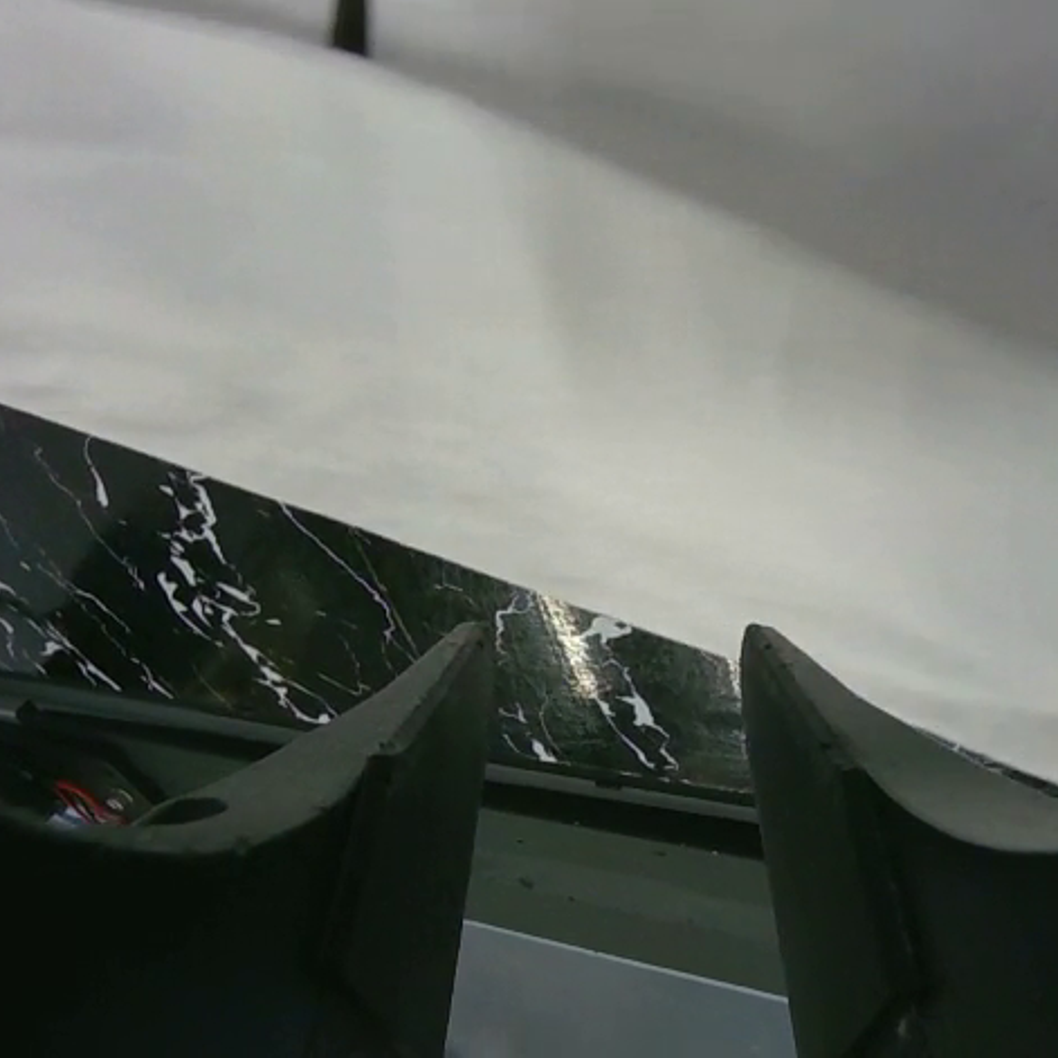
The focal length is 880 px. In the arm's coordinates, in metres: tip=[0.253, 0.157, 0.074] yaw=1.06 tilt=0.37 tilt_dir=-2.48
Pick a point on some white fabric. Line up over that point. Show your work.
White fabric: pixel (284, 270)
Spot straight below the gripper: (711, 434)
Offset right in the image ≈ -0.101 m
Offset up in the image ≈ 0.025 m
Image right, in the arm's axes = (cos(yaw), sin(yaw)) = (cos(1.06), sin(1.06)) = (0.489, 0.872)
Image up, in the arm's axes = (-sin(yaw), cos(yaw)) = (-0.872, 0.489)
Move = offset right · image right + offset up · image up = -0.101 · (0.489, 0.872) + 0.025 · (-0.872, 0.489) = (-0.071, -0.076) m
Goal = tip + move = (0.253, 0.157) + (-0.071, -0.076) = (0.182, 0.081) m
Length of the move = √((-0.071)² + (-0.076)²) = 0.104 m
Lined up to begin with (within 0.02 m)? 0.104 ≥ 0.02, so no
